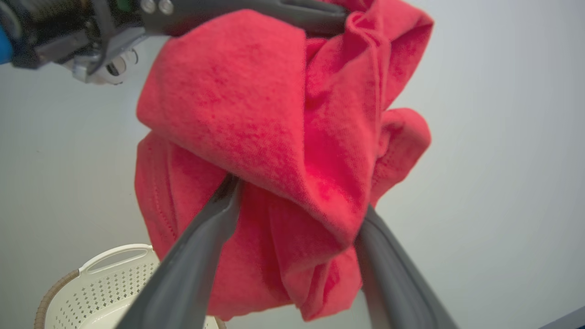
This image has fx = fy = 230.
Please tell me the depth of the spot at (105, 13) as seen from the camera.
0.077m
What's the camera depth reading for the spot at (106, 182)?
0.658m
Depth to the spot at (57, 299), please.
0.371m
